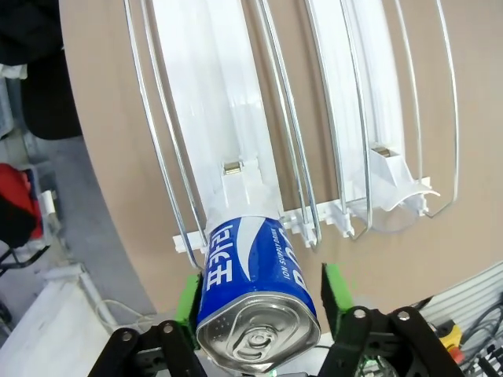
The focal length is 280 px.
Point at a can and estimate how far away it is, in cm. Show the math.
Location: (250, 270)
Edge pixels: (196, 315), (302, 275)
Size in the image = sqrt((302 - 196)**2 + (315 - 275)**2) = 113 px
Real size ~ 4.7 cm
Distance from the camera = focal length * real size / size in the image = 280 * 4.7 / 113 = 11.6 cm
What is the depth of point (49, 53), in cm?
50.6
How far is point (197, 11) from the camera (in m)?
0.174
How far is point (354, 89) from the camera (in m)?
0.203
